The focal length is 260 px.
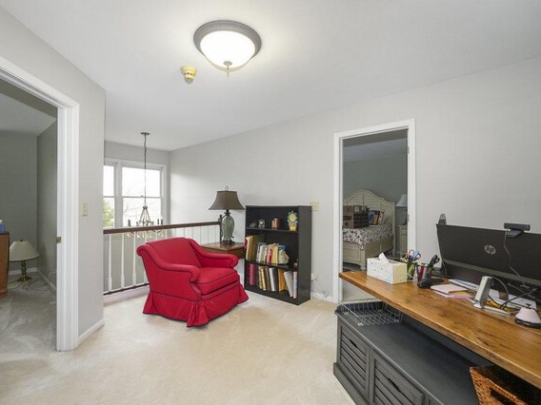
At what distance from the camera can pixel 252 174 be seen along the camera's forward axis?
14.1 ft

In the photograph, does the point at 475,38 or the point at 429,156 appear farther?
the point at 429,156

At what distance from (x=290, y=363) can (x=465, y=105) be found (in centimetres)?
276

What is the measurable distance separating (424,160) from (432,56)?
958mm

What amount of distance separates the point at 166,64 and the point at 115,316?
2.69 metres

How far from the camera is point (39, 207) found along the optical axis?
4.57 meters

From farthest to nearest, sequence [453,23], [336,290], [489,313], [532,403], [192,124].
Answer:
[192,124]
[336,290]
[453,23]
[489,313]
[532,403]

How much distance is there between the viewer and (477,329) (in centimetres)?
112

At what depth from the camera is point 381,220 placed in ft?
21.0

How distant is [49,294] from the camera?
3624mm

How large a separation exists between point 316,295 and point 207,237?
92.9 inches

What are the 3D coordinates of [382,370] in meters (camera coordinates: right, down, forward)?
(0.62, 0.94, 1.49)

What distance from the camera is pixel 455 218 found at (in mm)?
2538

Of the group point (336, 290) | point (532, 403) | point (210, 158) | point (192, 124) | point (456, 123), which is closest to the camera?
point (532, 403)

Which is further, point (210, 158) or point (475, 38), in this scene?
point (210, 158)

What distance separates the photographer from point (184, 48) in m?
2.05

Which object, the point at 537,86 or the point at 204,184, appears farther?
the point at 204,184

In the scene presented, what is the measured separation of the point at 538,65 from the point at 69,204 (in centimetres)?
404

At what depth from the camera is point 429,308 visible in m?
1.33

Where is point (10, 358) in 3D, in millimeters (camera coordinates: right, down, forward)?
(-2108, 1267, 2077)

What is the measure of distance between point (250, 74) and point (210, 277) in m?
2.10

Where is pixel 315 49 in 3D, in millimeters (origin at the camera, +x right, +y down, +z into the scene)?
(351, -1198, 2079)

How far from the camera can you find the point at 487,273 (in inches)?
59.4
